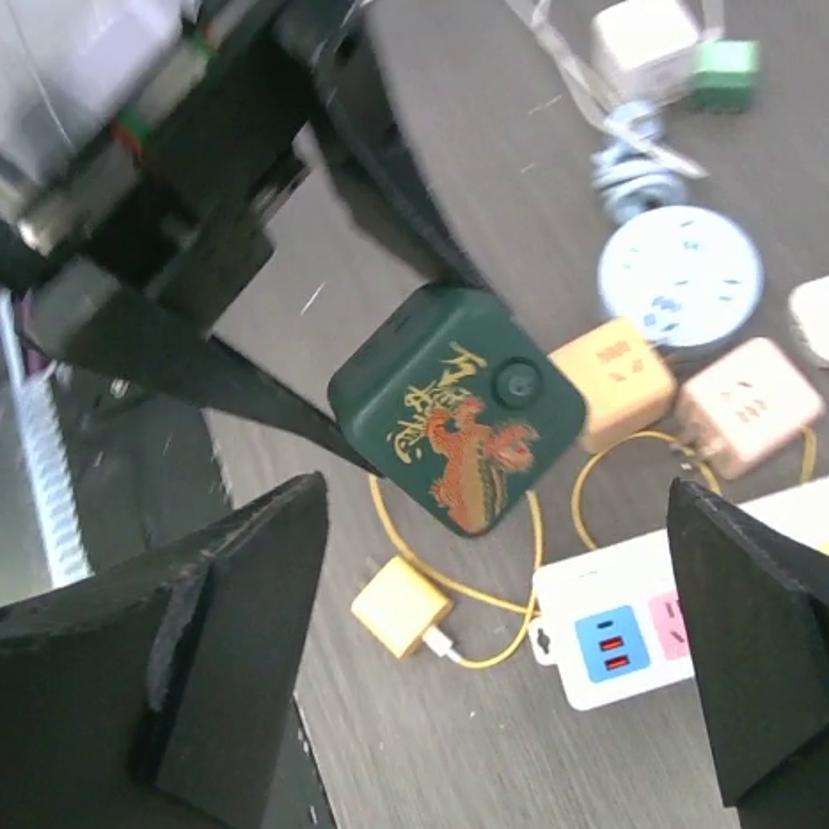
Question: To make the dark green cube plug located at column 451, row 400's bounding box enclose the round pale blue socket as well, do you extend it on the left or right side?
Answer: right

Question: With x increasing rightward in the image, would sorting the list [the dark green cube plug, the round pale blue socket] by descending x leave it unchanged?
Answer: no

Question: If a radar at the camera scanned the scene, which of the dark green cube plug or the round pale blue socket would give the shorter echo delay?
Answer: the dark green cube plug

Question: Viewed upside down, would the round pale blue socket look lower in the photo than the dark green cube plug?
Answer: yes

